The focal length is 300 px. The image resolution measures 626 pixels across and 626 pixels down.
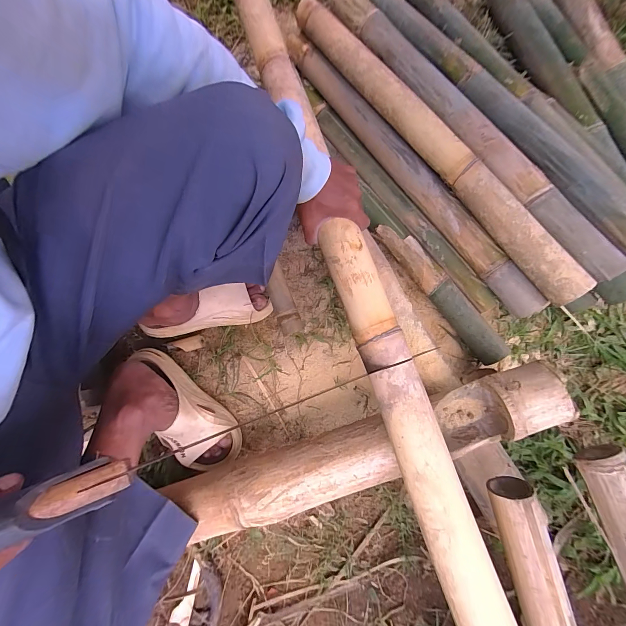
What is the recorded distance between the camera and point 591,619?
54.6cm

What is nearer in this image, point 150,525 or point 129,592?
point 129,592

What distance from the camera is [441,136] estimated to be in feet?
1.531

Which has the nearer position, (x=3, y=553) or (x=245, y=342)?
(x=3, y=553)

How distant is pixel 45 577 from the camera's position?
0.967 feet

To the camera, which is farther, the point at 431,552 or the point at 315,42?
the point at 315,42

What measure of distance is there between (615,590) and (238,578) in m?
0.651

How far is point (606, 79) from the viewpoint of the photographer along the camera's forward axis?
1.837ft

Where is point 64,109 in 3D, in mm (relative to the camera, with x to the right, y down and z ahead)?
(-188, -154, 216)

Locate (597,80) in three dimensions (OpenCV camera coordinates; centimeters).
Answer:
(54.6, -44.8, 56.2)

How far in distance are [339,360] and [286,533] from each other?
0.330 meters

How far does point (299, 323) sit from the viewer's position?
0.469 meters

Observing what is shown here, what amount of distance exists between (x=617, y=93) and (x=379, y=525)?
3.024ft

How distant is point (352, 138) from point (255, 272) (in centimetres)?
37.2

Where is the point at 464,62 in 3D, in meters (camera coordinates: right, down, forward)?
(0.270, -0.445, 0.515)

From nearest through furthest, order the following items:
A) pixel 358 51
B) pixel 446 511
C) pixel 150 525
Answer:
pixel 446 511 → pixel 150 525 → pixel 358 51

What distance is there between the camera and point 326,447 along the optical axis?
46.0 cm

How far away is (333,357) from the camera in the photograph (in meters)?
0.598

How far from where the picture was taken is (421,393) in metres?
0.384

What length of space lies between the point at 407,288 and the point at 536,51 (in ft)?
1.726

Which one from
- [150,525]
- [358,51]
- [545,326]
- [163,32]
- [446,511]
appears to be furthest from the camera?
[545,326]

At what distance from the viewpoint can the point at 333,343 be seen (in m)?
0.595

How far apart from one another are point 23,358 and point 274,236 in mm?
273
